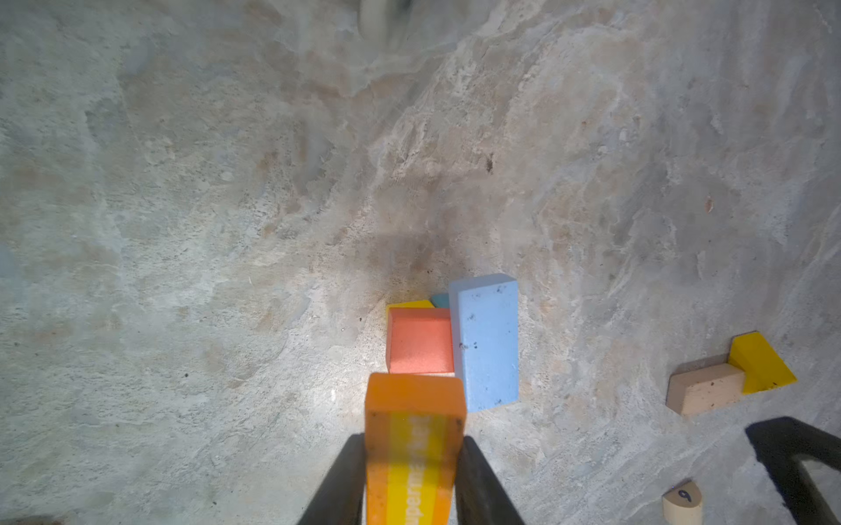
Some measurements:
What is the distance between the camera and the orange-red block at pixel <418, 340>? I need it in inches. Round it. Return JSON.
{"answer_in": 6}
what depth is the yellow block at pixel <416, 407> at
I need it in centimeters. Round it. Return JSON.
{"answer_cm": 8}
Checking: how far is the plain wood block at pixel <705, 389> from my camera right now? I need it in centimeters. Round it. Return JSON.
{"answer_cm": 24}
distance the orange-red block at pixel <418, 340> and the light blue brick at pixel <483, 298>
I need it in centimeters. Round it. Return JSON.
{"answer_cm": 4}
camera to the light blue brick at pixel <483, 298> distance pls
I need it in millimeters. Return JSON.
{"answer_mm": 132}
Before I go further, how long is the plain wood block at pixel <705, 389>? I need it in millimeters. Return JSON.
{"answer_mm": 64}
